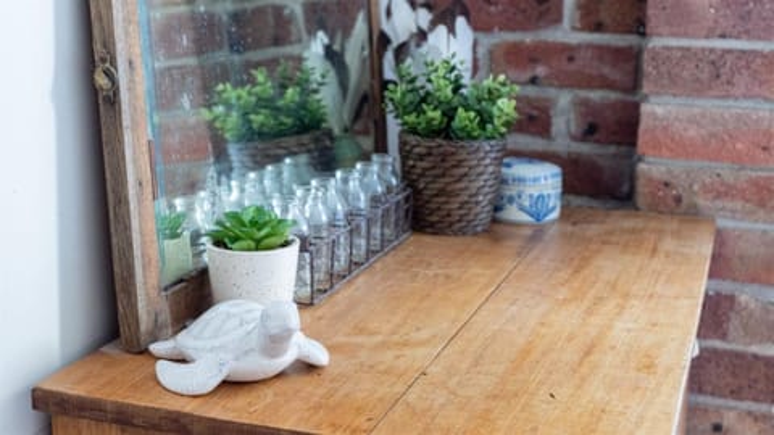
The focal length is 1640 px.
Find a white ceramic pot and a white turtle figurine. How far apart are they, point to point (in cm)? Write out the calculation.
White ceramic pot: at (253, 274), depth ≈ 163.1 cm
White turtle figurine: at (234, 347), depth ≈ 152.2 cm
Difference in the image plane ≈ 6.4 cm
Depth difference = 163.1 - 152.2 = 10.9 cm
Distance = √(difference in the image plane² + depth difference²) = √(6.4² + 10.9²) = 12.6 cm
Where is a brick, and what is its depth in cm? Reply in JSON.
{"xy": [566, 65], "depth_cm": 214.6}
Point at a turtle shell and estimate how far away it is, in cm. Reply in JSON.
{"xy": [221, 329], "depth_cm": 154.3}
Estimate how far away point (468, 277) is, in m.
1.82
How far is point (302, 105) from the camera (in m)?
1.96
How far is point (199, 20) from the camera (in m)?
1.71
